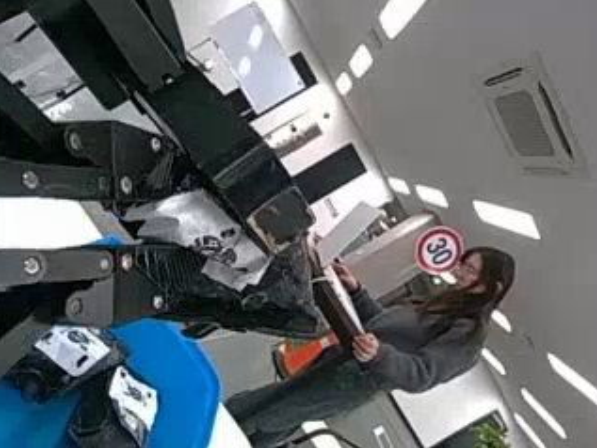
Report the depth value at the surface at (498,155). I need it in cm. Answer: Roughly 350.8 cm from the viewpoint.
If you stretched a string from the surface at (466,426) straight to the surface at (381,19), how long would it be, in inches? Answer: It comes to 278.1 in.
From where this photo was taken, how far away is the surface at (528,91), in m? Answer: The surface at (528,91) sits about 2.695 m away.
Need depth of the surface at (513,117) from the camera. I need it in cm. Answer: 300.8 cm.
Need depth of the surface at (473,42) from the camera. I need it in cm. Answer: Estimated at 298.4 cm.
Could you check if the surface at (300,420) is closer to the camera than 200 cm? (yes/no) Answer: yes
